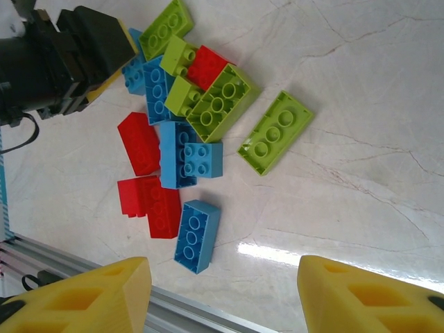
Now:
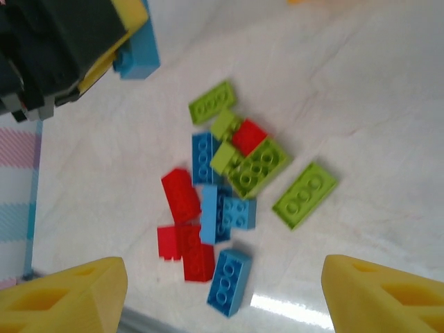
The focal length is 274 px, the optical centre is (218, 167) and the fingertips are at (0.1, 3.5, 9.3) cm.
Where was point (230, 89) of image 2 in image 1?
[184, 10]
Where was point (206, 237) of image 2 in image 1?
[168, 189]
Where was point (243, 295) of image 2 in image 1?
[213, 249]
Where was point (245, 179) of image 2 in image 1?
[206, 118]
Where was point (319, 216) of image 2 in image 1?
[292, 156]
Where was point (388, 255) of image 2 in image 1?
[371, 198]
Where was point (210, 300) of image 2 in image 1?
[177, 256]
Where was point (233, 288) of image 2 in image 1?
[200, 242]
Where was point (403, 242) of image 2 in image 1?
[389, 181]
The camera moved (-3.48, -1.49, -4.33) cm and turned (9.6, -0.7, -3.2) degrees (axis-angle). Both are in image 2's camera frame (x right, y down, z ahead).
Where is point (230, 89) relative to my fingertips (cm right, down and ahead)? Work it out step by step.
Match in image 1: (184, 10)
Lens distortion: small
With the camera's turn undone = (184, 10) rotated by (-9.6, 0.7, 3.2) degrees = (197, 65)
Parallax in x = 197 - 230 = -33 px
Pixels from centre = 197 - 218 = -21 px
Depth = (focal length × move right - pixels from centre × move ahead) / parallax = (274 × (-3.48) - (-21) × (-4.33)) / (-33) = (-953.52 - 90.93) / (-33) = -1044.45 / (-33) = 31.7 cm
Right of the camera = (x - centre x) × depth / focal length = (230 - 218) × 31.7 / 274 = 1.4 cm
Down from the camera = (y - centre y) × depth / focal length = (89 - 167) × 31.7 / 274 = -9.0 cm
From the fingertips = (right, down, depth) - fingertips = (1.4, -9.0, 31.7) - (0.1, 3.5, 9.3) = (1.3, -12.5, 22.4) cm
Would the fingertips close on that exact spot? no
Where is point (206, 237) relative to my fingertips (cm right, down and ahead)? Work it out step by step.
Match in image 1: (168, 189)
Lens distortion: small
With the camera's turn undone = (168, 189) rotated by (-9.6, 0.7, 3.2) degrees = (168, 233)
Parallax in x = 168 - 206 = -38 px
Pixels from centre = 168 - 218 = -50 px
Depth = (focal length × move right - pixels from centre × move ahead) / parallax = (274 × (-3.48) - (-50) × (-4.33)) / (-38) = (-953.52 - 216.5) / (-38) = -1170.02 / (-38) = 30.8 cm
Right of the camera = (x - centre x) × depth / focal length = (206 - 218) × 30.8 / 274 = -1.3 cm
Down from the camera = (y - centre y) × depth / focal length = (237 - 167) × 30.8 / 274 = 7.9 cm
From the fingertips = (right, down, depth) - fingertips = (-1.3, 7.9, 30.8) - (0.1, 3.5, 9.3) = (-1.4, 4.4, 21.5) cm
Would the fingertips close on that exact spot? no
